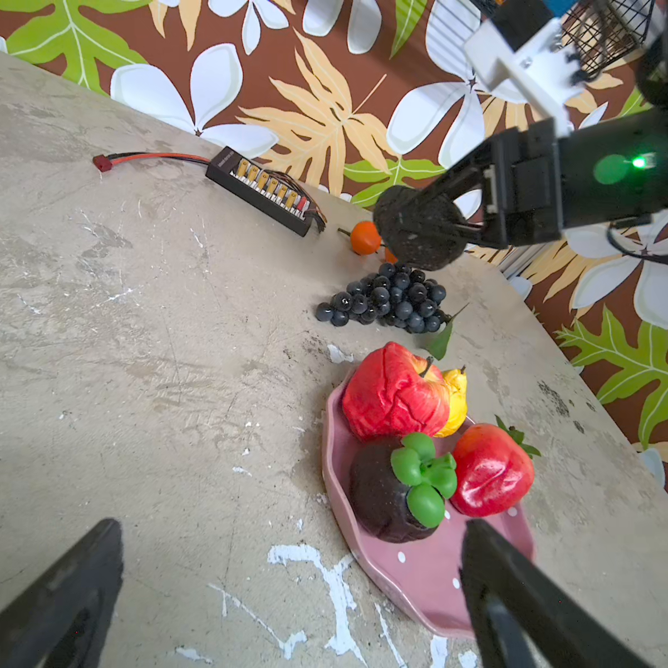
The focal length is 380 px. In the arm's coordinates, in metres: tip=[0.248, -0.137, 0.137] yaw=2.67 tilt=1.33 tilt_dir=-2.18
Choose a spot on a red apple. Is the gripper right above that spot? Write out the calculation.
Red apple: pixel (397, 402)
Where the gripper would land: (159, 642)
Offset right in the picture ≈ 0.114 m
Offset up in the picture ≈ 0.122 m
Picture right, in the arm's axes = (cos(yaw), sin(yaw)) = (cos(2.67), sin(2.67)) = (-0.891, 0.454)
Picture up, in the arm's axes = (-sin(yaw), cos(yaw)) = (-0.454, -0.891)
Move = offset right * picture right + offset up * picture up = 0.114 * (-0.891, 0.454) + 0.122 * (-0.454, -0.891) = (-0.157, -0.057) m
New position = tip + move = (0.248, -0.137) + (-0.157, -0.057) = (0.091, -0.194) m
Length of the move = sqrt((-0.157)^2 + (-0.057)^2) = 0.167 m
Lined up (within 0.02 m)? 0.167 >= 0.02, so no
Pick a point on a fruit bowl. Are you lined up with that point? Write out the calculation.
Fruit bowl: pixel (412, 569)
Where the gripper would land: (159, 642)
Offset right in the picture ≈ 0.153 m
Offset up in the picture ≈ 0.046 m
Picture right, in the arm's axes = (cos(yaw), sin(yaw)) = (cos(2.67), sin(2.67)) = (-0.891, 0.454)
Picture up, in the arm's axes = (-sin(yaw), cos(yaw)) = (-0.454, -0.891)
Move = offset right * picture right + offset up * picture up = 0.153 * (-0.891, 0.454) + 0.046 * (-0.454, -0.891) = (-0.157, 0.028) m
New position = tip + move = (0.248, -0.137) + (-0.157, 0.028) = (0.091, -0.109) m
Length of the move = sqrt((-0.157)^2 + 0.028^2) = 0.159 m
Lined up (within 0.02 m)? 0.159 >= 0.02, so no
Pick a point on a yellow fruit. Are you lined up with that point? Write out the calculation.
Yellow fruit: pixel (460, 407)
Where the gripper would land: (159, 642)
Offset right in the picture ≈ 0.196 m
Offset up in the picture ≈ 0.153 m
Picture right, in the arm's axes = (cos(yaw), sin(yaw)) = (cos(2.67), sin(2.67)) = (-0.891, 0.454)
Picture up, in the arm's axes = (-sin(yaw), cos(yaw)) = (-0.454, -0.891)
Move = offset right * picture right + offset up * picture up = 0.196 * (-0.891, 0.454) + 0.153 * (-0.454, -0.891) = (-0.244, -0.047) m
New position = tip + move = (0.248, -0.137) + (-0.244, -0.047) = (0.004, -0.184) m
Length of the move = sqrt((-0.244)^2 + (-0.047)^2) = 0.248 m
Lined up (within 0.02 m)? 0.248 >= 0.02, so no
